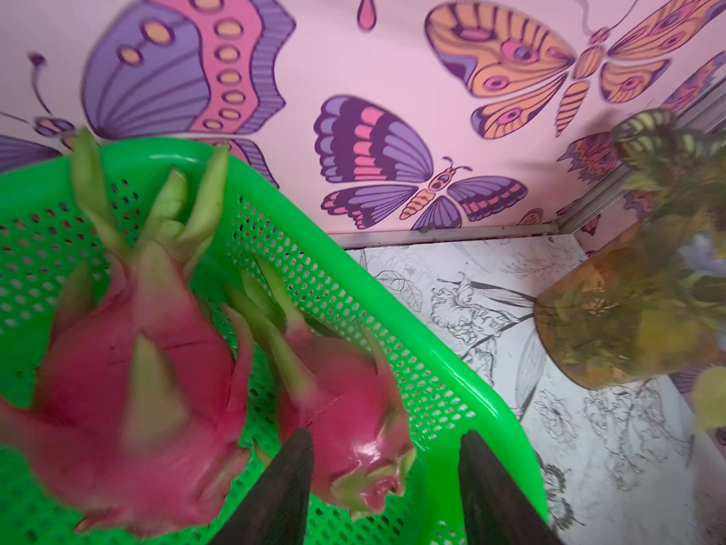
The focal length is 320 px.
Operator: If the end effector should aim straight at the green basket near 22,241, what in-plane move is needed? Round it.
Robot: Left by 8 inches and up by 1 inch.
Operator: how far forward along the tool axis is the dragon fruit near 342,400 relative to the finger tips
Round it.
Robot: 3 inches.
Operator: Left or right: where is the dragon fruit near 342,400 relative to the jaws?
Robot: Left.
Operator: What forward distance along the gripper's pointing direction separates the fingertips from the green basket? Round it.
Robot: 4 inches.
